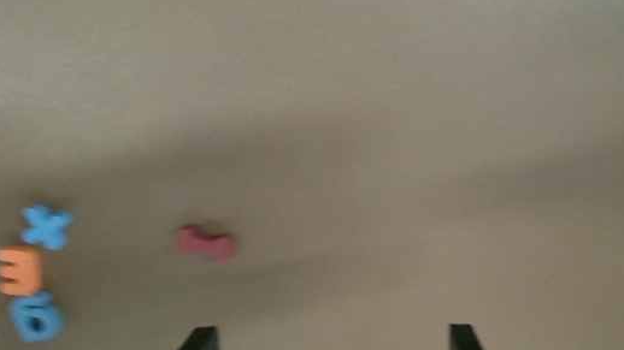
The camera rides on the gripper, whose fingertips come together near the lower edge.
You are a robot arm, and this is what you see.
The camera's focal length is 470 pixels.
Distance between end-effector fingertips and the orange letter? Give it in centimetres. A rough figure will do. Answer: 24
